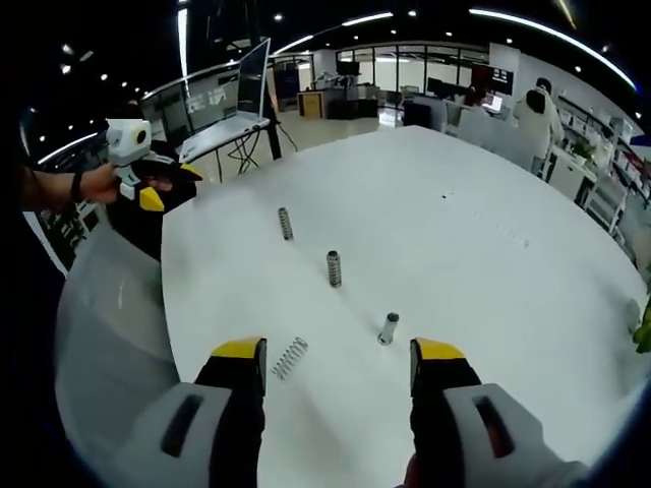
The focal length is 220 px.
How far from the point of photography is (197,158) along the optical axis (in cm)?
43.0

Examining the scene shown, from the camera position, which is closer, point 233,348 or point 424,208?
point 233,348

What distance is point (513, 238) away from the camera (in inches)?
12.88

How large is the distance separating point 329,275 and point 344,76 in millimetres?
5478

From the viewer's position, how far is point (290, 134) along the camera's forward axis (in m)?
3.546

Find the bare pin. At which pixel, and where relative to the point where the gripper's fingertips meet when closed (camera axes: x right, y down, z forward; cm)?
(388, 327), offset (4.8, 1.6, 7.2)

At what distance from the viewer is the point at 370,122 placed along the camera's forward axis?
13.134ft

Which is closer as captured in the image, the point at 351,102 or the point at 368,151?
the point at 368,151

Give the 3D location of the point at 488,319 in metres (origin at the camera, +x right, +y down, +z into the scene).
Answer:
(0.207, 0.096, 0.224)

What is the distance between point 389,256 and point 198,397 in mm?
301

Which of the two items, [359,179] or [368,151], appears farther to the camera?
[368,151]

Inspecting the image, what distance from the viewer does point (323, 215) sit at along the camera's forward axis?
40.5cm

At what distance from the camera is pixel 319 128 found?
3721 mm

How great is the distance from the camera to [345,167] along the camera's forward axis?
0.562 metres

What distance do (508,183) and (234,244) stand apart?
2.537ft

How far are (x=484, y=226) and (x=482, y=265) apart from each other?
0.385 feet

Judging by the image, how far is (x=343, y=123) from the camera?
393.5 centimetres

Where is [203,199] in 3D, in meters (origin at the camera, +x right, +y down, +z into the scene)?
(-0.363, -0.136, 0.509)
